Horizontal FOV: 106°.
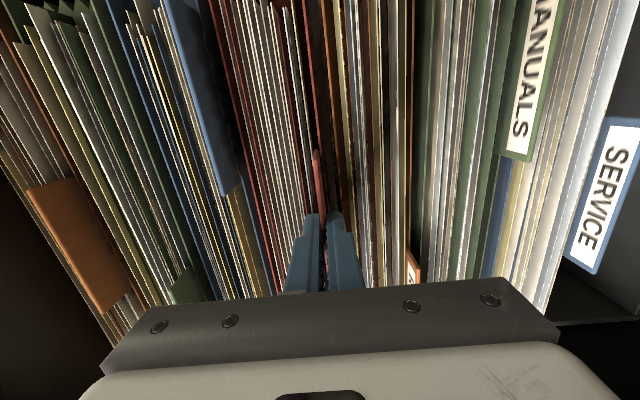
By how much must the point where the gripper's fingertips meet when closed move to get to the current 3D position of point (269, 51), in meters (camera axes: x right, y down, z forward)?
(-0.031, -0.098, -0.031)

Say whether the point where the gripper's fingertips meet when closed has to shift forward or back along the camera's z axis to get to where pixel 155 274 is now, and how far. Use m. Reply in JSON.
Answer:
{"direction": "forward", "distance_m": 0.028}

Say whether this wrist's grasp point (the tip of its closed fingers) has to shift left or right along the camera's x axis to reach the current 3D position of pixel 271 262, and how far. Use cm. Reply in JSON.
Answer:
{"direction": "left", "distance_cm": 4.1}

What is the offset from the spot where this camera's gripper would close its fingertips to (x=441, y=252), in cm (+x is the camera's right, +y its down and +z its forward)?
(8.7, 2.1, 1.6)

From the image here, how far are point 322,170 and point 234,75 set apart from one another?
8.0cm

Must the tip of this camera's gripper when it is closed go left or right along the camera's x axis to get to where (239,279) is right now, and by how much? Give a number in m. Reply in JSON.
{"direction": "left", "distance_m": 0.070}

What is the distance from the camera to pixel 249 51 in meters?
0.133

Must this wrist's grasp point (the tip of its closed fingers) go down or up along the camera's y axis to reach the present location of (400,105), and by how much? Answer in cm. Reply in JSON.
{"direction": "up", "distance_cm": 7.7}

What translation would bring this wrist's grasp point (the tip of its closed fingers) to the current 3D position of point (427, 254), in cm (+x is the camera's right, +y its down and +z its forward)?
(8.1, 2.5, 2.7)

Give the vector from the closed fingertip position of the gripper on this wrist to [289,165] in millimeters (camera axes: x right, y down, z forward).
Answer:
(-23, -40, -5)

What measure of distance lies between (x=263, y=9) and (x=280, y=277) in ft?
0.571

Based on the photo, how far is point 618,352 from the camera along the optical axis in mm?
268

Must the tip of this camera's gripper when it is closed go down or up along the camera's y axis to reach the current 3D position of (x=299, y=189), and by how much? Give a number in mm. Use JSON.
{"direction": "up", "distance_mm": 25}

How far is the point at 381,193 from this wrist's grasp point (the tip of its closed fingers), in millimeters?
44

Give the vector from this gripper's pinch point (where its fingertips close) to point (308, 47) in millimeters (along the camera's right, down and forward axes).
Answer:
(-10, -102, -29)

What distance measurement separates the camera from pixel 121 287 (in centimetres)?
19.6

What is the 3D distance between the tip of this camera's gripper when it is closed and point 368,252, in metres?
0.046

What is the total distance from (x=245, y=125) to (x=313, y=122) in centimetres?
4.5

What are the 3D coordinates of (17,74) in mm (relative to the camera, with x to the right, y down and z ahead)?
(-185, -77, 148)

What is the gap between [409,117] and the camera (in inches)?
6.04
